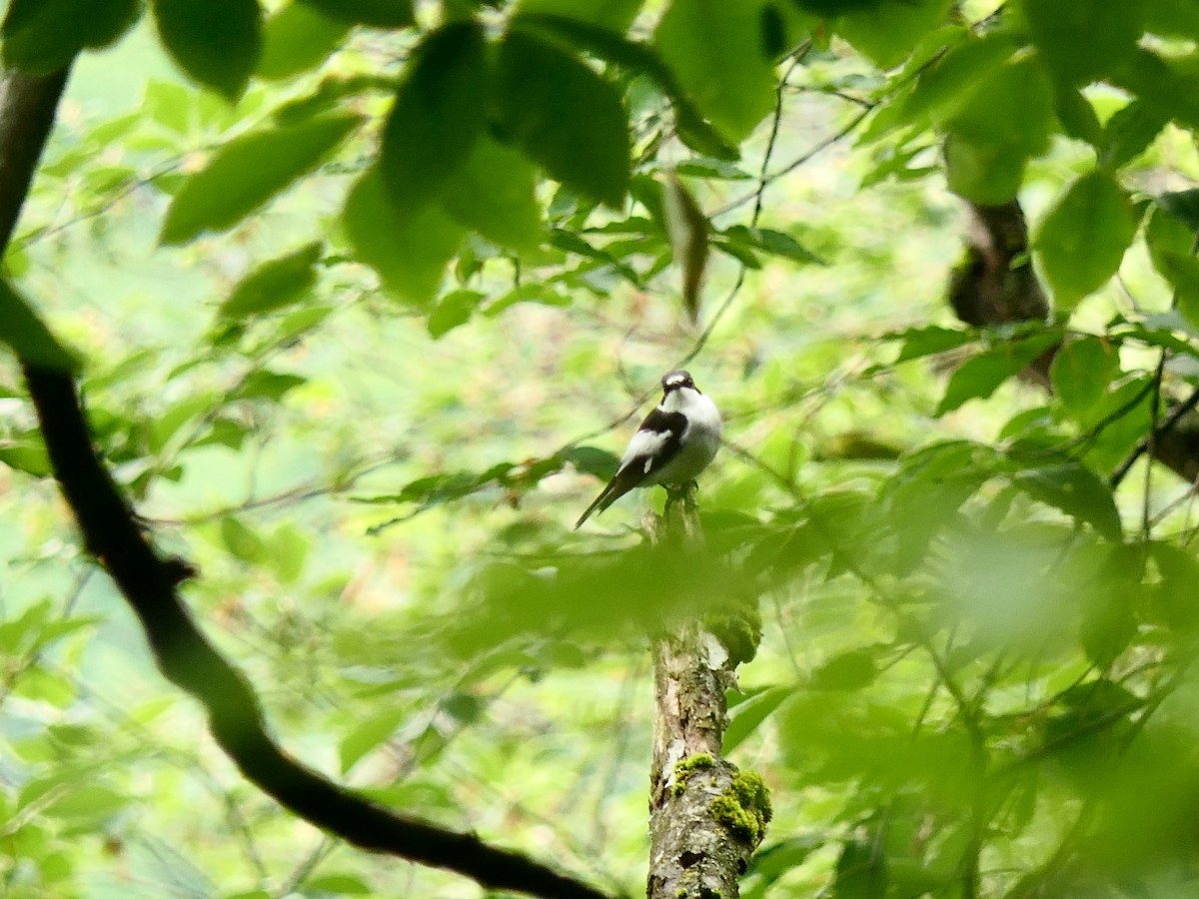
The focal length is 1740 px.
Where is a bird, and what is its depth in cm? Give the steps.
Pixel: (666, 443)
Edges: (577, 528), (707, 397)
Span in the image = sqrt((707 - 577)**2 + (528 - 397)**2) = 185 px
Physical span ~ 12.6 cm
Distance = focal length * physical span / span in the image = 1740 * 12.6 / 185 = 118.5 cm
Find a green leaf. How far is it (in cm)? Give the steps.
Pixel: (434, 115)
Edges: (401, 218), (468, 22)
Span in the image = sqrt((468 - 401)**2 + (218 - 22)**2) = 207 px
Physical span ~ 6.0 cm
Distance = focal length * physical span / span in the image = 1740 * 6.0 / 207 = 50.4 cm
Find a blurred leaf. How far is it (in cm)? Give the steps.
Pixel: (639, 65)
Edges: (529, 12), (737, 154)
Span in the image = sqrt((737 - 529)**2 + (154 - 12)**2) = 252 px
Physical span ~ 7.2 cm
Distance = focal length * physical span / span in the image = 1740 * 7.2 / 252 = 49.7 cm
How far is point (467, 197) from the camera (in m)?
0.52
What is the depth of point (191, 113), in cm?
85.7
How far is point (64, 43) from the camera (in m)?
0.49
